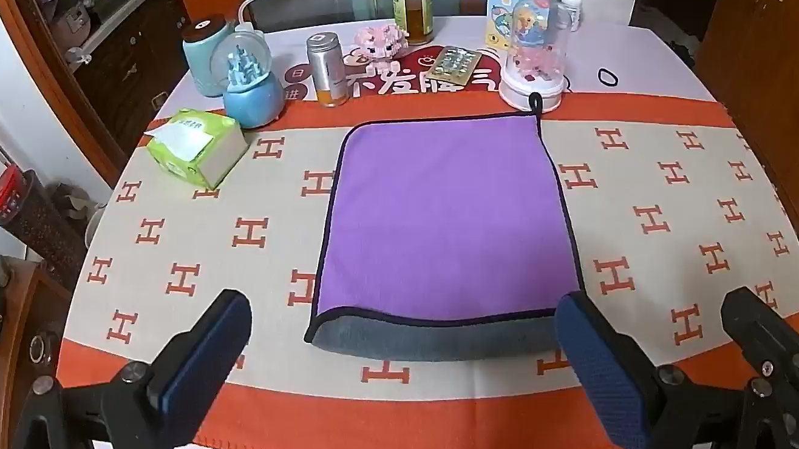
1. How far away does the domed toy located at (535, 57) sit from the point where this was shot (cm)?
49.5
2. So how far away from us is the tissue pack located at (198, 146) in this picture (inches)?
18.2
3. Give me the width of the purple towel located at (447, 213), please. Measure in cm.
29.5
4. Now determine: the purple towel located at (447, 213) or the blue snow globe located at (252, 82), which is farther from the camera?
blue snow globe
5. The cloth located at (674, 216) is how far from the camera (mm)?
410
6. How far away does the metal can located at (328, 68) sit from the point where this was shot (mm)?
536
